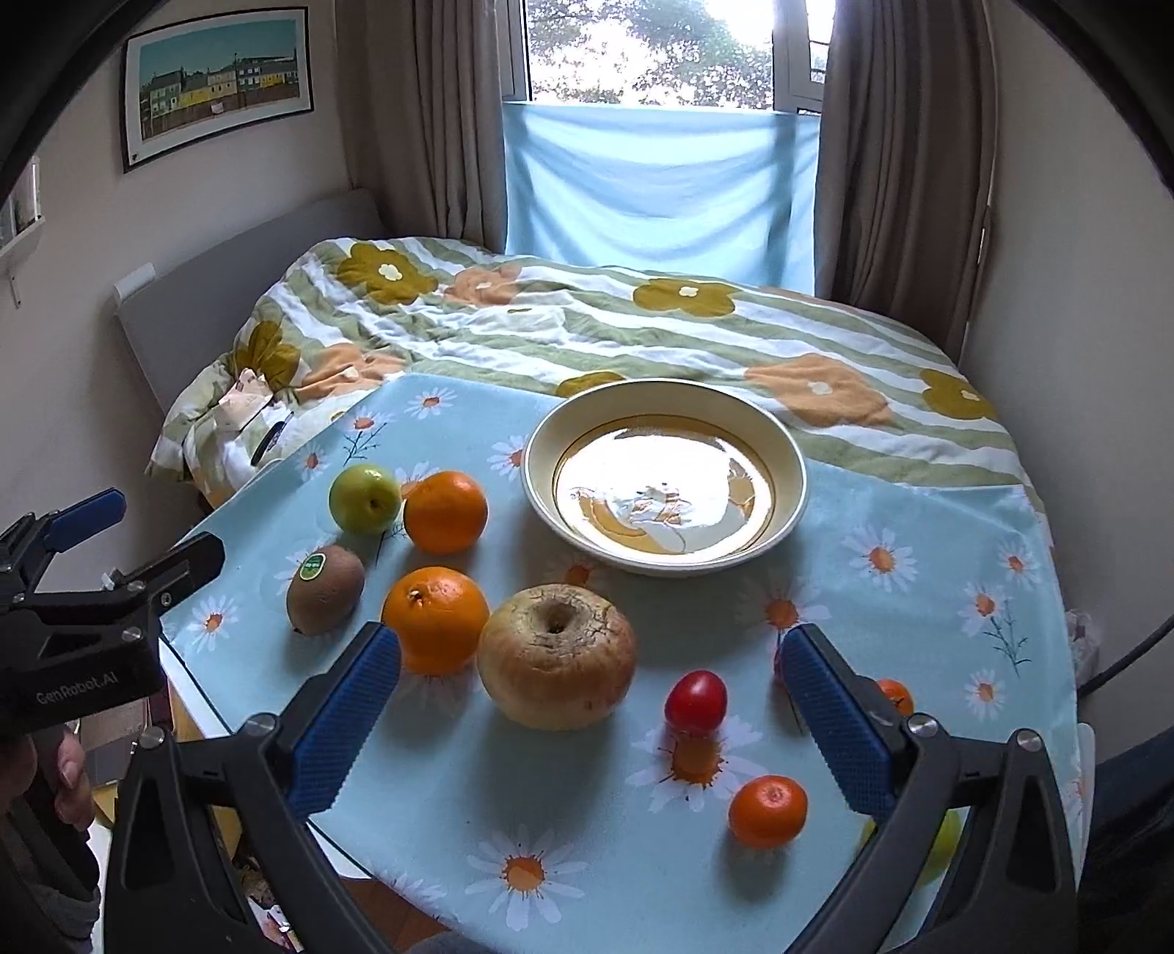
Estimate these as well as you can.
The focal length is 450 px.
If you listed the objects in the order a Hebrew reader scans a line, which comes first, the wrinkled yellow apple @ <558, 653> or the kiwi?

The wrinkled yellow apple.

Which direction should the green apple @ <365, 498> be pushed, toward the camera or away from the camera, so it ends up the same distance from the lens as the wrinkled yellow apple @ <558, 653>?

Toward the camera.

Would it be a mistake to say the green apple @ <365, 498> is farther from the camera than the wrinkled yellow apple @ <558, 653>?

No.

Where, right or left, would the kiwi be in a top-bottom flipped copy of the picture?

Left.

